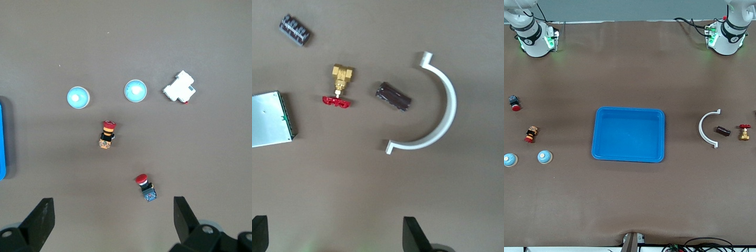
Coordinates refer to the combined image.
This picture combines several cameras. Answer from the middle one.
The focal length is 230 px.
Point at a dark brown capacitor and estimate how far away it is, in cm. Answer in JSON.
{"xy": [393, 97], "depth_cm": 41.6}
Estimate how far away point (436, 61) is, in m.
0.407
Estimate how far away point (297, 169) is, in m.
0.514
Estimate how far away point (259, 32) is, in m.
0.411
